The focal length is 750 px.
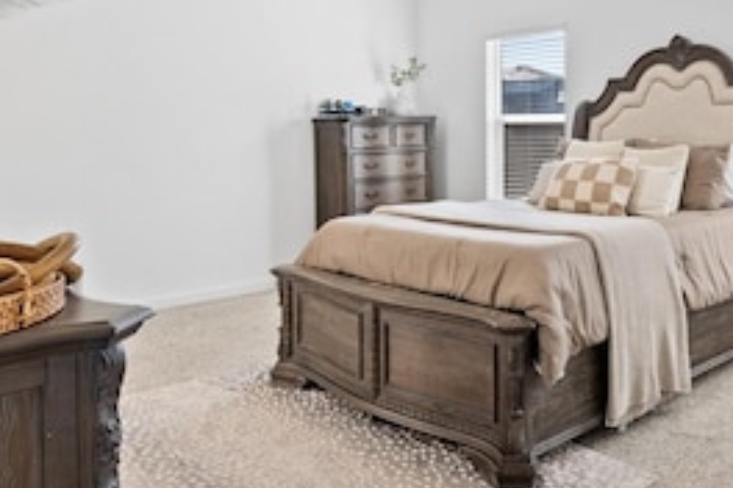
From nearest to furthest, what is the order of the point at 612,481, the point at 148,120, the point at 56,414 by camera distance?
the point at 56,414 → the point at 612,481 → the point at 148,120

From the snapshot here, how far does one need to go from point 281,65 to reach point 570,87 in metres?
2.25

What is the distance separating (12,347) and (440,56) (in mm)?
5645

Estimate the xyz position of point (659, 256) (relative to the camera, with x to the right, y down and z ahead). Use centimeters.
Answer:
(127, 6, 308)

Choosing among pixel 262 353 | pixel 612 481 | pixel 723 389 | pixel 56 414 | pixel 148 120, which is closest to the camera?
pixel 56 414

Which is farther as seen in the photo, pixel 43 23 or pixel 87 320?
pixel 43 23

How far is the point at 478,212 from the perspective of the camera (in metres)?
3.71

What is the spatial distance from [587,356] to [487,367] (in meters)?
0.44

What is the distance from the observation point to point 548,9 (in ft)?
17.6

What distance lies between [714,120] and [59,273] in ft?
12.8

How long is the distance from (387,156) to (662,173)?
272cm

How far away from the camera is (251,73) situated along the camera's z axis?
586 cm

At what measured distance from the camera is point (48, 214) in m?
5.26

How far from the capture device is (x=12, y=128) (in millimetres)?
5064

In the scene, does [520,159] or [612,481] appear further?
[520,159]

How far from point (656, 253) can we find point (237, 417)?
1.90m

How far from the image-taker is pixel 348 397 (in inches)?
134

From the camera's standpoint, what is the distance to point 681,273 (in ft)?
10.5

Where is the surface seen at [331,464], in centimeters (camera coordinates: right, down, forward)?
(-8, 77, 299)

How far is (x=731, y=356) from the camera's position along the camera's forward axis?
3579 millimetres

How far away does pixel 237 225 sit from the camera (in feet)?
19.5

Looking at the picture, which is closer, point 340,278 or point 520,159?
point 340,278

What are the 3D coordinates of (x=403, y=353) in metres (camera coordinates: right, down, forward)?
(0.18, 0.42, 3.13)
